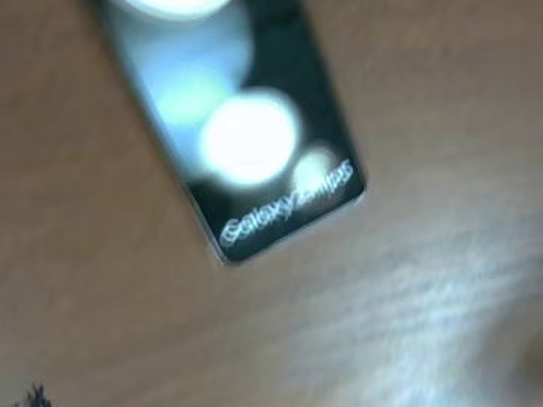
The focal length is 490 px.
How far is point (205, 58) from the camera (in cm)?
18.7
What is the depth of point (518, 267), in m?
0.266
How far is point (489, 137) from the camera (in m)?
0.239
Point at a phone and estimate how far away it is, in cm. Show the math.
Position in the image: (216, 50)
Edge pixels: (154, 131), (322, 63)
Size in the image = sqrt((322 - 154)**2 + (131 - 63)**2) = 181 px
Physical size ~ 7.4 cm
Distance = focal length * physical size / size in the image = 490 * 7.4 / 181 = 20.0 cm
